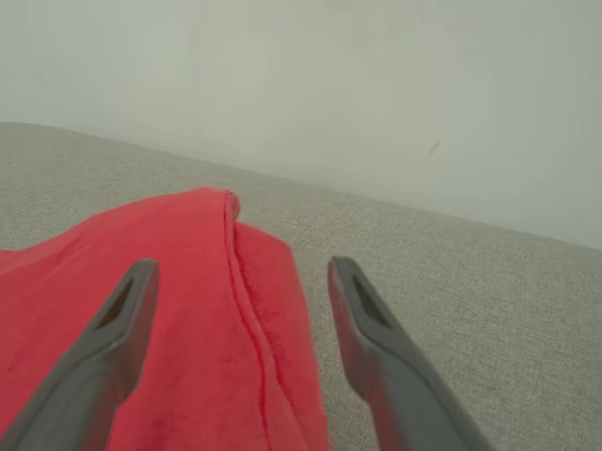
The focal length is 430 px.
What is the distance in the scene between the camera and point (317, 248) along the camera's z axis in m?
0.291

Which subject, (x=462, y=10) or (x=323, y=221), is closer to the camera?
(x=323, y=221)

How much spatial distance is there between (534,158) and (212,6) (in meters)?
0.374

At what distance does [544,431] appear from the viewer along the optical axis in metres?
0.175

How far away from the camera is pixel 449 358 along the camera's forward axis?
8.18 inches

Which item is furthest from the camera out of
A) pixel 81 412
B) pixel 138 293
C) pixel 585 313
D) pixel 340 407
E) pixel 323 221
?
pixel 323 221

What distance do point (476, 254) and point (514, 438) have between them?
145mm

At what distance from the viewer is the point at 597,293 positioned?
26.1 cm

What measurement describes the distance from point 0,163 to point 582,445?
0.504 meters

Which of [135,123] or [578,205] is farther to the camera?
[135,123]

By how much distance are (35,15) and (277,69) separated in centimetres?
37.6

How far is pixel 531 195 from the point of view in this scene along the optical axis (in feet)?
1.477

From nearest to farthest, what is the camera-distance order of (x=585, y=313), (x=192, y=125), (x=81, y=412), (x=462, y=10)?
1. (x=81, y=412)
2. (x=585, y=313)
3. (x=462, y=10)
4. (x=192, y=125)

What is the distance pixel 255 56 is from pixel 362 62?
0.123 m

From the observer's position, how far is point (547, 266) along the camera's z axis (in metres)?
0.286

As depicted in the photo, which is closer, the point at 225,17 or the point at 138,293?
the point at 138,293

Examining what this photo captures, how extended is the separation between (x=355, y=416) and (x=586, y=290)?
0.175 meters

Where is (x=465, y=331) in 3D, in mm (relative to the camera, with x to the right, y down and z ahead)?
(84, 54, 224)

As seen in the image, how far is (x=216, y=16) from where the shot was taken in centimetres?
49.5

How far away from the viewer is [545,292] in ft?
0.848

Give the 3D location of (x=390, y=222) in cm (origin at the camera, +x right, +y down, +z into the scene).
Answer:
(6.7, -0.2, 33.5)

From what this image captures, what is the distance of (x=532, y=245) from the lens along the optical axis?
0.310 meters

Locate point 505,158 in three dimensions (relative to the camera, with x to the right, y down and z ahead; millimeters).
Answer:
(199, -64, 446)
